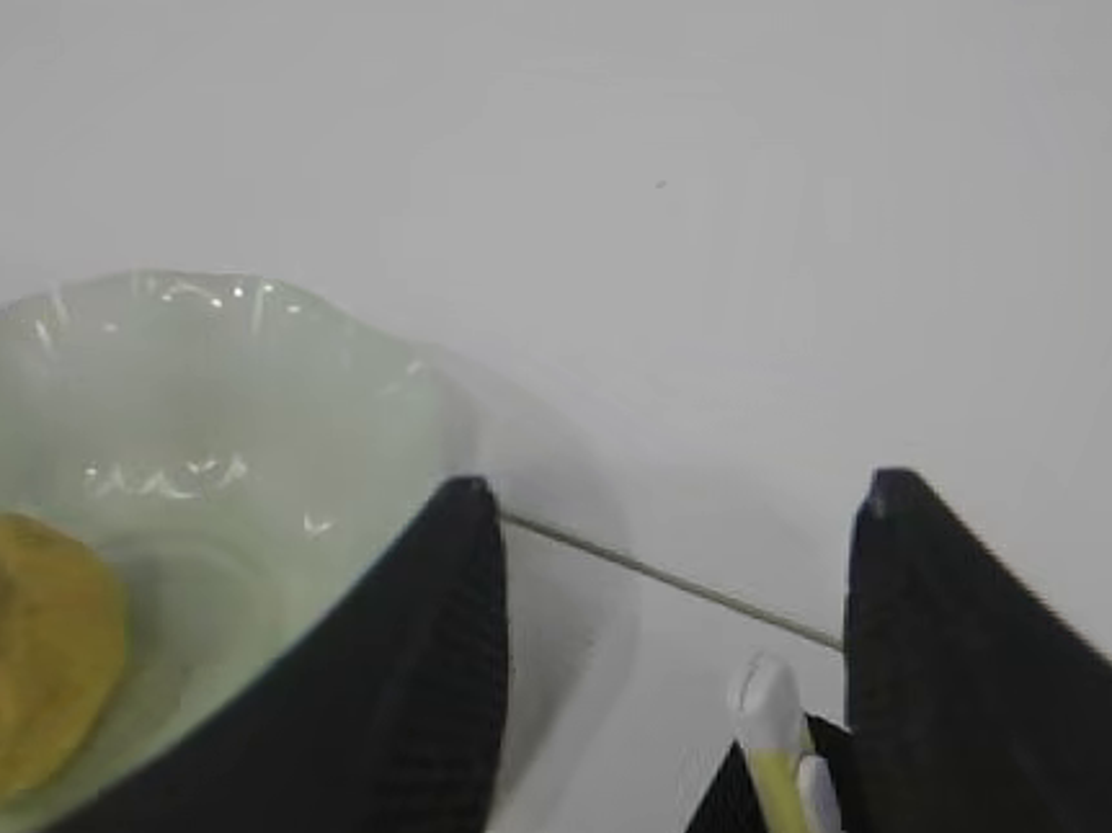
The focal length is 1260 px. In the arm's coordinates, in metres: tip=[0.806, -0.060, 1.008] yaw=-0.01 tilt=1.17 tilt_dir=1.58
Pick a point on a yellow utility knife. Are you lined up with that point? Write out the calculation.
Yellow utility knife: at (777, 787)
Spot straight below the gripper: below the picture
Offset right in the picture ≈ 0.015 m
Offset up in the picture ≈ 0.019 m
Picture right, in the arm's axes = (cos(yaw), sin(yaw)) = (cos(-0.01), sin(-0.01)) = (1.000, -0.010)
Picture up, in the arm's axes = (-sin(yaw), cos(yaw)) = (0.010, 1.000)
Move = offset right × picture right + offset up × picture up = 0.015 × (1.000, -0.010) + 0.019 × (0.010, 1.000) = (0.015, 0.019) m
New position = tip + move = (0.806, -0.060) + (0.015, 0.019) = (0.821, -0.041) m
Distance to move = √(0.015² + 0.019²) = 0.024 m
Lined up (within 0.02 m)? 0.024 ≥ 0.02, so no
